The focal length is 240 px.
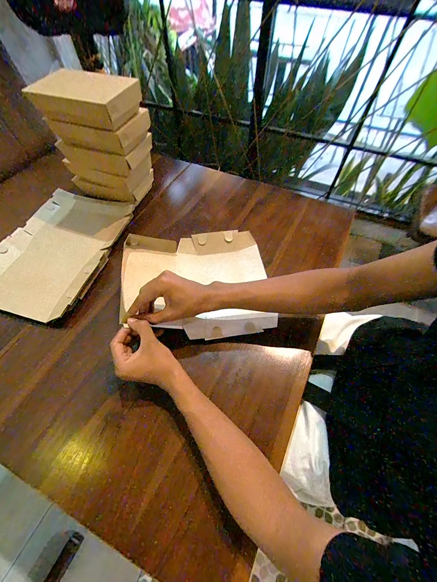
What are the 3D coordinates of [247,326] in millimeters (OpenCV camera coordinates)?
(54, 66, 458)

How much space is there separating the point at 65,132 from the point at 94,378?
0.511m

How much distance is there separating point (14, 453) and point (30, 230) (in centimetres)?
47.6

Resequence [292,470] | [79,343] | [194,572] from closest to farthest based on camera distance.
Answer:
[194,572] → [292,470] → [79,343]

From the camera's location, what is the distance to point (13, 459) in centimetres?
36.3

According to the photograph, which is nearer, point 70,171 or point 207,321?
point 207,321

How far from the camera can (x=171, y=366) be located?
14.98 inches

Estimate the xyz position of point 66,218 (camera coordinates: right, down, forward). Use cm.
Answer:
(-38.4, -18.5, 61.9)

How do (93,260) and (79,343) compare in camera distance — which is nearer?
(79,343)

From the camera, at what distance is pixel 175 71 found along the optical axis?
429 mm

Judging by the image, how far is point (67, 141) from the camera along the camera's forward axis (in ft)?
1.767

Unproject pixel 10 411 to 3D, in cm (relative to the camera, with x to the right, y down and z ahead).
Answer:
(-34.1, 19.8, 40.2)

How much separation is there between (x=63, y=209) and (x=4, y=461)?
1.772ft

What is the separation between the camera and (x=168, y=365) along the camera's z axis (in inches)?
14.92

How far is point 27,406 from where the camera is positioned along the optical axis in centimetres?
40.9

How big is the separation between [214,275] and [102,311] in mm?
241

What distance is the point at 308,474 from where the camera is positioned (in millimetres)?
398

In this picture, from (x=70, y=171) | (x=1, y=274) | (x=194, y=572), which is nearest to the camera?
(x=194, y=572)

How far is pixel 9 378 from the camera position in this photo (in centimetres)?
42.7

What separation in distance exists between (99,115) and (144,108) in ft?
0.375

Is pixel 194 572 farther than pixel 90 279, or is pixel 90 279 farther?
pixel 90 279

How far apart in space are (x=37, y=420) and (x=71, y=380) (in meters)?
0.072

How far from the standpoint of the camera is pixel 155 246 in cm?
53.0
